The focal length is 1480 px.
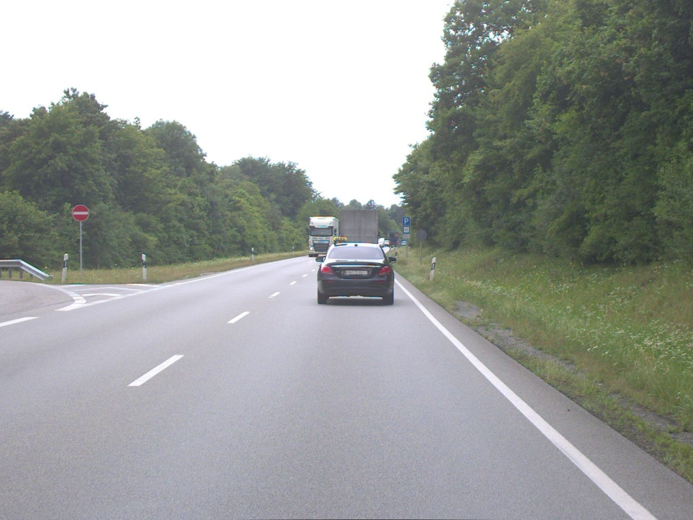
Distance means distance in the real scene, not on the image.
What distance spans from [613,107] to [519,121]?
14.1 meters

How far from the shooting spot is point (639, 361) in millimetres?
17855

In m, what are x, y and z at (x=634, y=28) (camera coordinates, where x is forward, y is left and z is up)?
(38.45, -7.47, 5.96)

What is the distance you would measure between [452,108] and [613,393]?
165 ft

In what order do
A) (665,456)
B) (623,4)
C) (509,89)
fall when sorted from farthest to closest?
1. (509,89)
2. (623,4)
3. (665,456)

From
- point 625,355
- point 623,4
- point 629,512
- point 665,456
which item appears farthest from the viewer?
point 623,4

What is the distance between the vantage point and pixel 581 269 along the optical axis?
44.5 m

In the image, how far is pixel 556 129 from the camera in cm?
4904

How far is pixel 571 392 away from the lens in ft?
47.2

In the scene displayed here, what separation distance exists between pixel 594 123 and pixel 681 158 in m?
12.1

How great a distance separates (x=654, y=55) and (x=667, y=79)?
0.66 m

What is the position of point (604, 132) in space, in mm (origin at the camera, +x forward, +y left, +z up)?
(41348, -7211, 3536)

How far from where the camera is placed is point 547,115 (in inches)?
1963

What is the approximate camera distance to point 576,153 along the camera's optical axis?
154 ft

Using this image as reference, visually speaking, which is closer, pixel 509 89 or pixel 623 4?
pixel 623 4

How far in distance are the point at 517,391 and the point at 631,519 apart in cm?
665

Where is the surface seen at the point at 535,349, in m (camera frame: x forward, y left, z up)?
(20.37, -2.60, -1.22)

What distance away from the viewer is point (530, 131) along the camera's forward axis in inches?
2082

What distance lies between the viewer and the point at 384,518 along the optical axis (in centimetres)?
786

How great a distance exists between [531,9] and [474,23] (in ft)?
10.4

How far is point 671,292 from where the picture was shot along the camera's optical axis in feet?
93.6

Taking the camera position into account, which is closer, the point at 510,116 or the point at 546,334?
the point at 546,334
